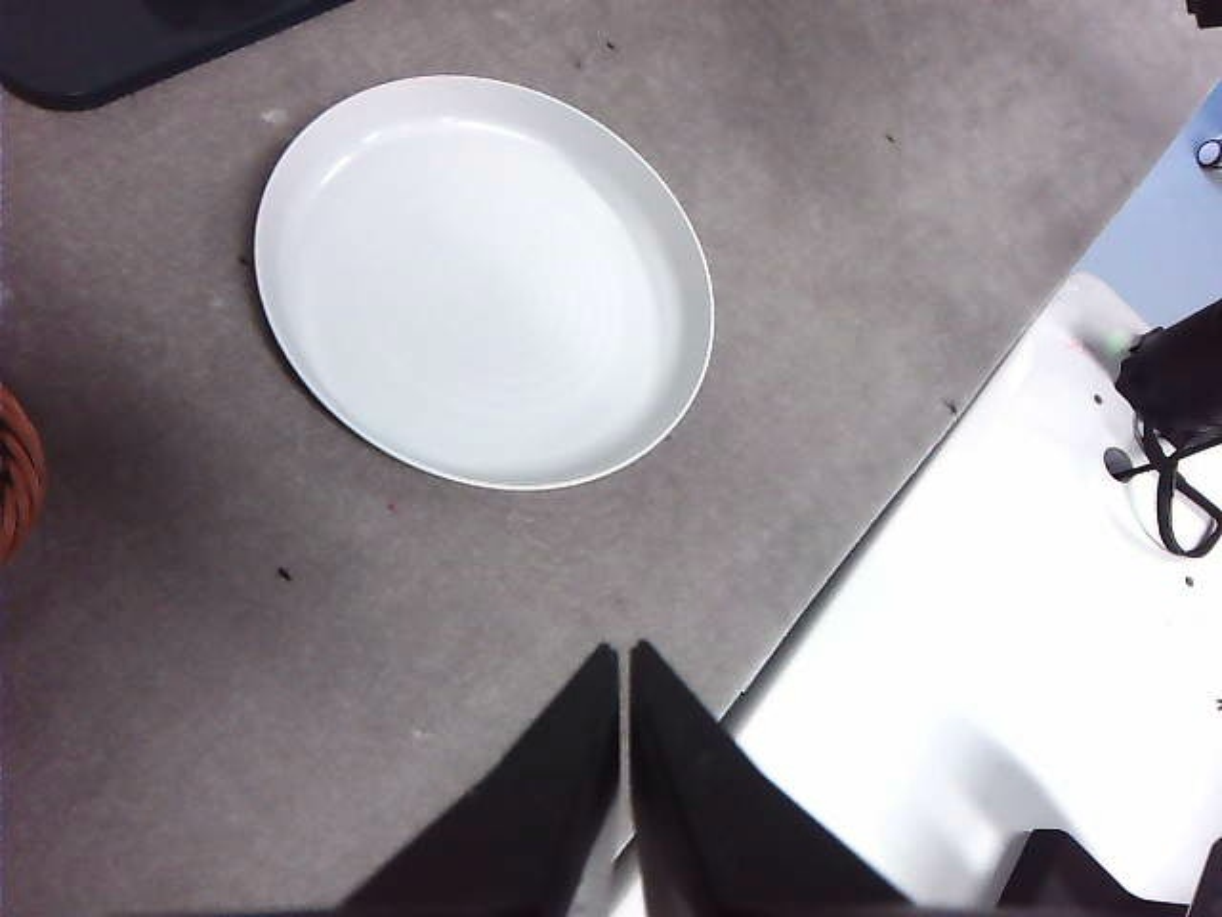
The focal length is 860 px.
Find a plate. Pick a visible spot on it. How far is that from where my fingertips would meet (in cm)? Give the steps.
Where the fingertips would meet: pixel (632, 668), depth ~ 12.3 cm
Plate: pixel (485, 287), depth ~ 36.3 cm
Forward = object depth - fingertip depth = 36.3 - 12.3 = 24.0 cm
Right of the fingertips ~ -6.0 cm
Down from the fingertips ~ -10.2 cm
Total distance = sqrt(forward**2 + right**2 + down**2) = sqrt(24.0**2 + (-6.0)**2 + (-10.2)**2) = 26.8 cm
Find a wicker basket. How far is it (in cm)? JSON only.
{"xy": [23, 463], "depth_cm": 23.1}
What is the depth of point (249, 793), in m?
0.28
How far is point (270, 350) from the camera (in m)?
0.33
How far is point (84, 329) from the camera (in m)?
0.30
